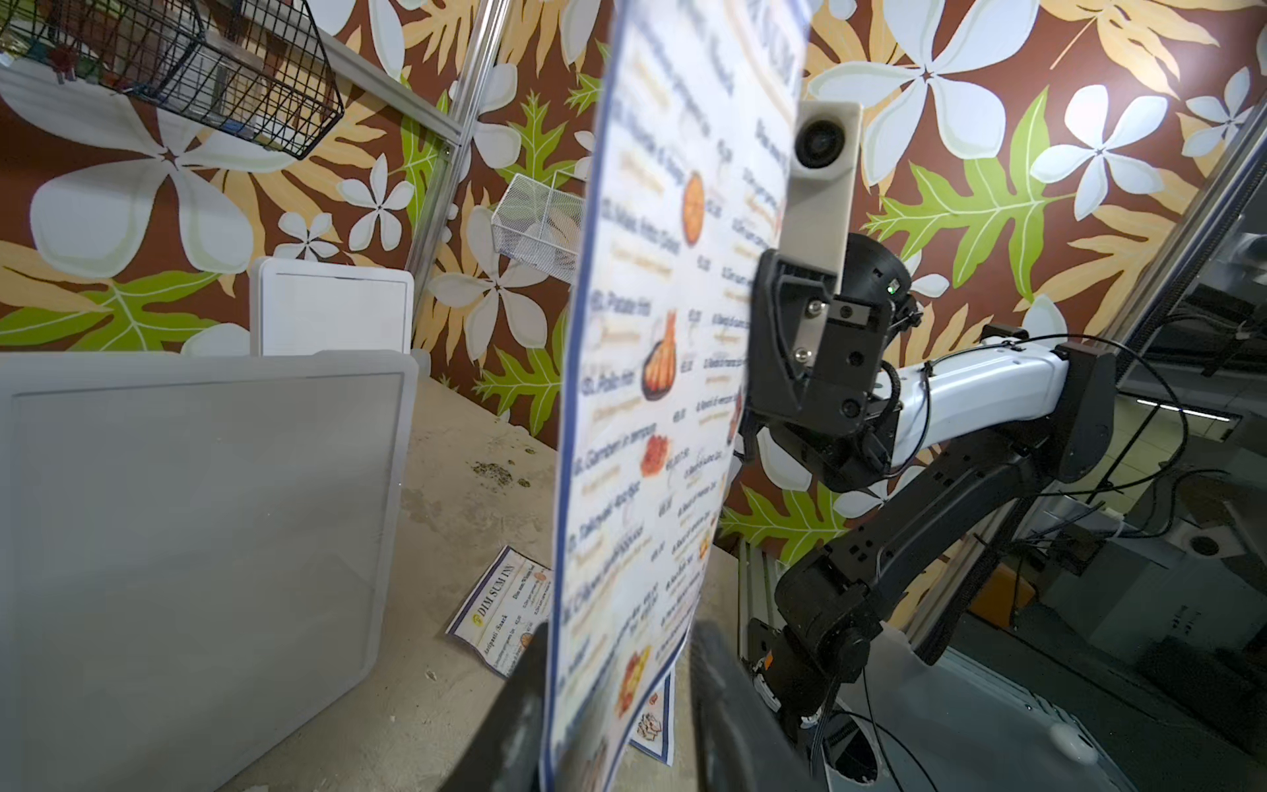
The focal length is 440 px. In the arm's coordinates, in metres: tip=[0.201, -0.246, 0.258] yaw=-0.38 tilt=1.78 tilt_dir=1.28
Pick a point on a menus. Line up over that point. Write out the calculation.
Menus: pixel (701, 84)
Where the gripper would land: (605, 698)
Error right in the image ≈ -0.029 m (as if seen from straight overhead; perspective puts the point's pixel right of the landing spot)
Error up in the image ≈ -0.008 m (as if seen from straight overhead; perspective puts the point's pixel above the landing spot)
Image right, in the arm's axes = (cos(yaw), sin(yaw)) = (cos(-0.38), sin(-0.38)) = (0.929, -0.371)
Image up, in the arm's axes = (-sin(yaw), cos(yaw)) = (0.371, 0.929)
Move = error right × image right + error up × image up = -0.029 × (0.929, -0.371) + (-0.008) × (0.371, 0.929) = (-0.030, 0.003) m
Goal = tip + move = (0.201, -0.246) + (-0.030, 0.003) = (0.171, -0.243) m
Length of the move = √((-0.030)² + 0.003²) = 0.030 m
Already lined up (within 0.02 m)? 0.030 ≥ 0.02, so no
